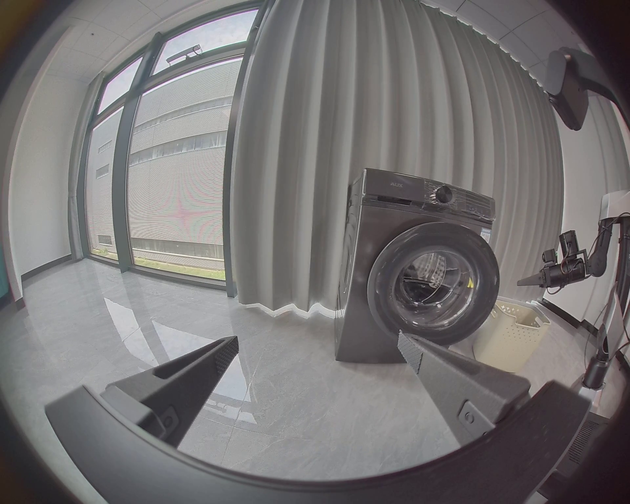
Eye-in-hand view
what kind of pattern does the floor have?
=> grey, marble-like veining
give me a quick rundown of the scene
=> A wide fisheye view of a bright room with a dark front-loading washer standing in front of long grey curtains. There are tall windows on the left looking out at another building, and a pale basket and part of a robot arm on the right. The gripper's two dark jaws show at the bottom.
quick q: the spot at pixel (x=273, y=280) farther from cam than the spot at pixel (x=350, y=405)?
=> Yes.
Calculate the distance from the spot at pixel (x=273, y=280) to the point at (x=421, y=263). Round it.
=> 79 centimetres.
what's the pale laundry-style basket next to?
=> It's on the floor next to the washing machine, on its right side.
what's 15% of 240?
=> 15% of 240 is 36.
